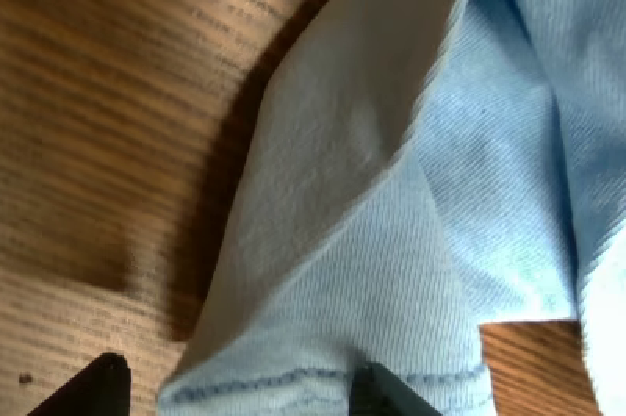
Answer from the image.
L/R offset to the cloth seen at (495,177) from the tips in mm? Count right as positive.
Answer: 51
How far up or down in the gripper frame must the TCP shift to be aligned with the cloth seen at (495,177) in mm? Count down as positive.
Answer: -32
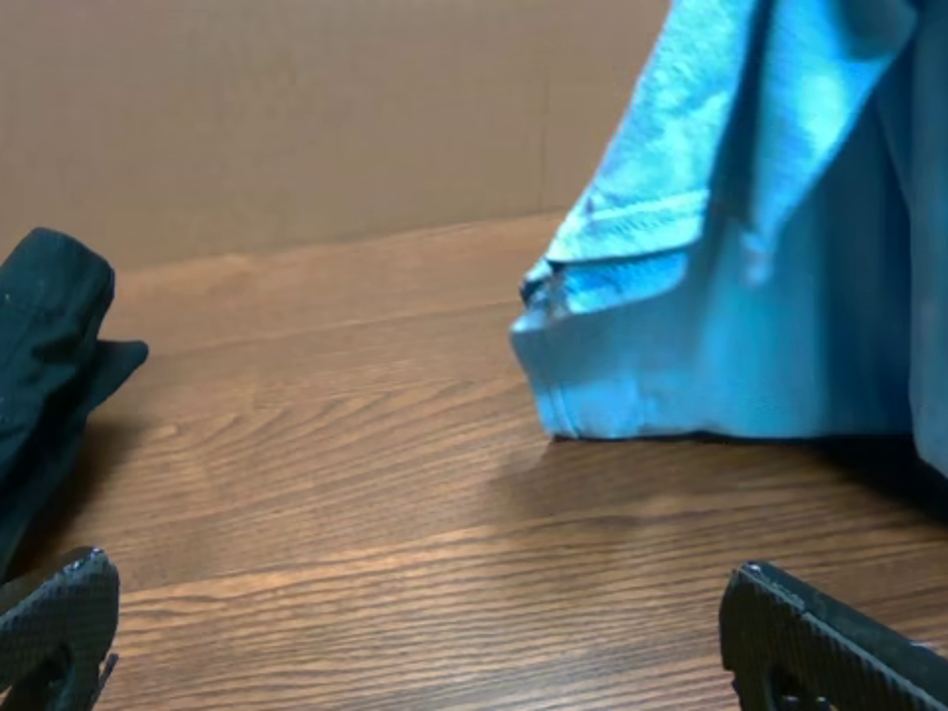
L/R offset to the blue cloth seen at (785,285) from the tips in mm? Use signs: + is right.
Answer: 161
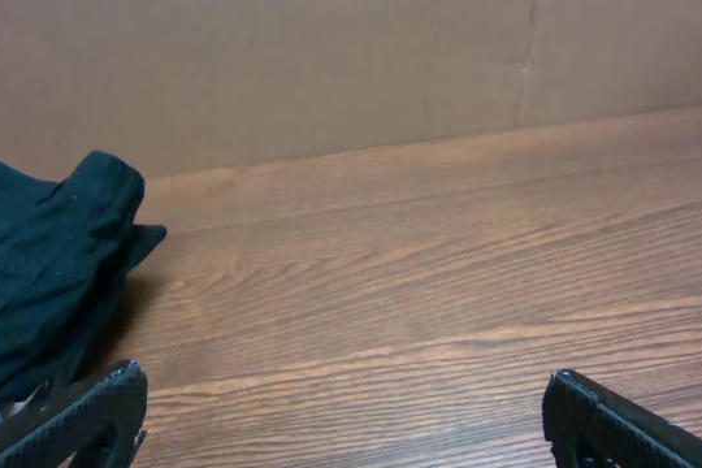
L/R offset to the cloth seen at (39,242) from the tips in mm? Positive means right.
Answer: -192
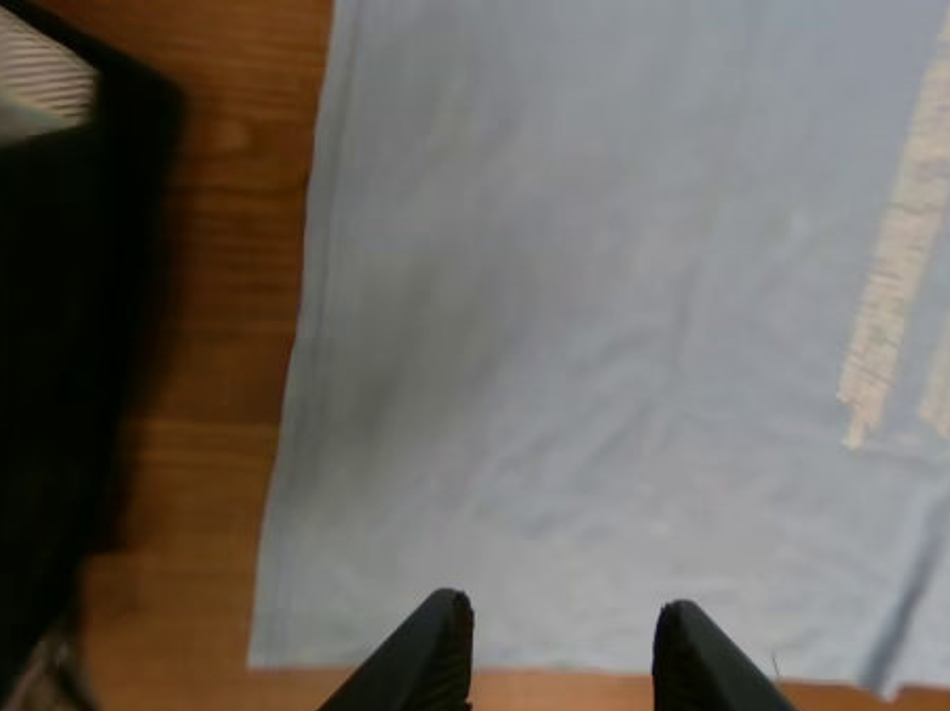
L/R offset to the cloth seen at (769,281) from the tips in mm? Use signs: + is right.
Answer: 90
